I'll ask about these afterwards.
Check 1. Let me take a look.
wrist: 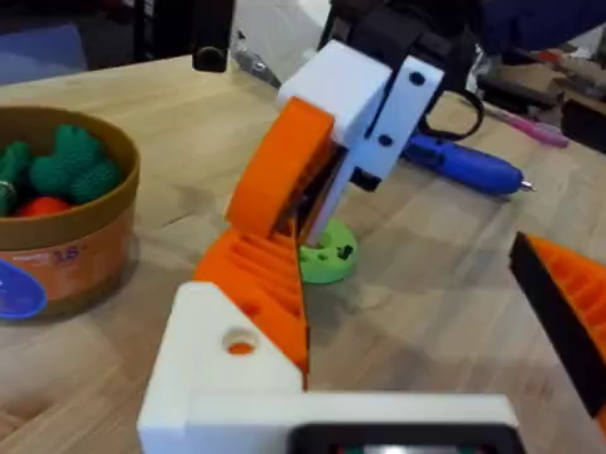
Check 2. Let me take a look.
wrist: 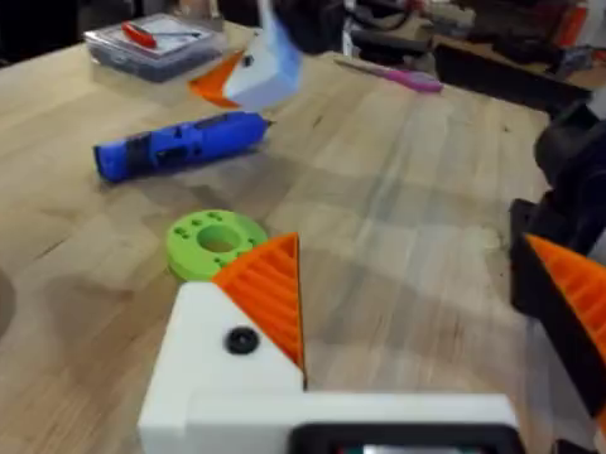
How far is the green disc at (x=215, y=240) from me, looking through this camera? approximately 16.6 inches
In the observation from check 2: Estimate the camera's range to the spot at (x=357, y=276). approximately 16.7 inches
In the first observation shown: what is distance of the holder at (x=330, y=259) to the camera approximately 16.1 inches
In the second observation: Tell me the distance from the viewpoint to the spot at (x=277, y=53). approximately 14.0 inches
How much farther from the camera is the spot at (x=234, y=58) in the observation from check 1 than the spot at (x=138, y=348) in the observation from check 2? 18.1 inches
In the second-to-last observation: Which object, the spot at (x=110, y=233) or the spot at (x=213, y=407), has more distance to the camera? the spot at (x=110, y=233)
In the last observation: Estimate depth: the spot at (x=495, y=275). approximately 18.1 inches
